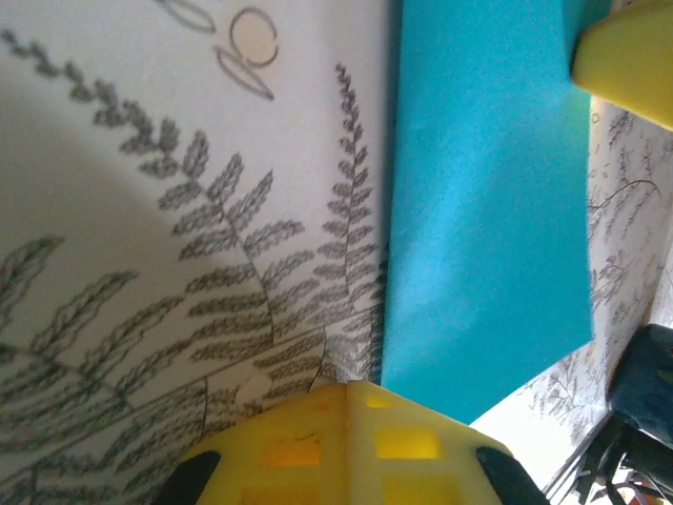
depth reading for the spot at x=573, y=142: 13 cm
the spot at x=616, y=129 ↔ the spot at x=585, y=179 distance: 3 cm
nearer to lens (the spot at x=616, y=129 / the spot at x=342, y=440): the spot at x=342, y=440
